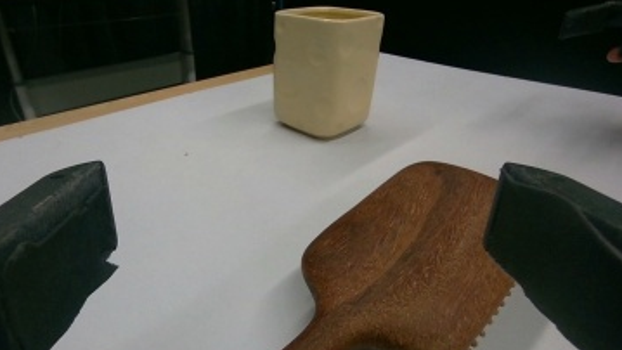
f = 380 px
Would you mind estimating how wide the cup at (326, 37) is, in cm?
9.7cm.

